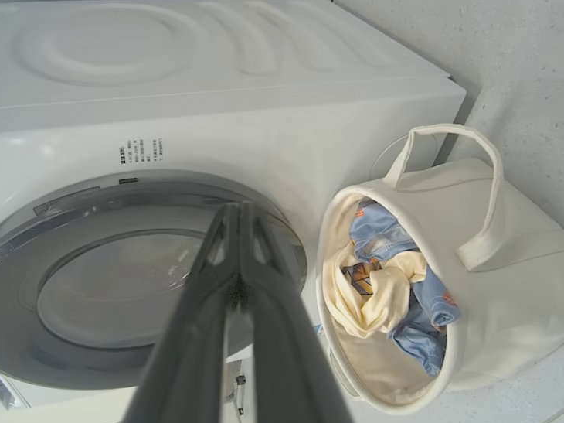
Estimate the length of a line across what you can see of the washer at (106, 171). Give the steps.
Physical size ≈ 64.2 cm
Endpoints: (101, 2), (114, 388)
Size in pixels = √((114 - 101)² + (388 - 2)²) = 386 px
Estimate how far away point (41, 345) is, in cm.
58.4
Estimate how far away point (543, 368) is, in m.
0.458
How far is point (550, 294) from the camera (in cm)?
35.1
